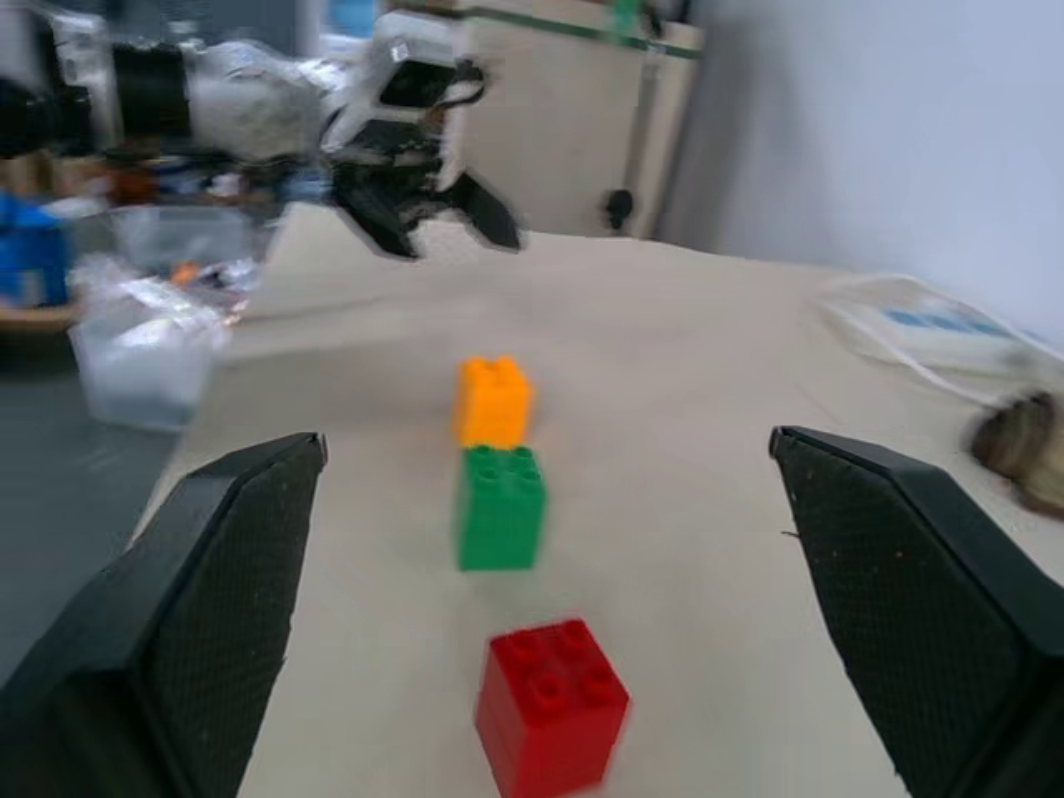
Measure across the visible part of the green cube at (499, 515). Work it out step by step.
Actual size ≈ 4.8 cm
Edge pixels: (497, 569), (503, 449)
Size in pixels = √((503 - 497)² + (569 - 449)²) = 120 px
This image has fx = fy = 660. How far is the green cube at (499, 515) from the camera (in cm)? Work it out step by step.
Depth = focal length · actual size / size in pixels = 660 · 4.8 / 120 = 26.4 cm
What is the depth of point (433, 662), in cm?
22.2
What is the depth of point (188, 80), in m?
0.347
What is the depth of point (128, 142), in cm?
34.6
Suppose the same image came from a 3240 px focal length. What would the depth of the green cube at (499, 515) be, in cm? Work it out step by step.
Depth = focal length · actual size / size in pixels = 3240 · 4.8 / 120 = 129.6 cm
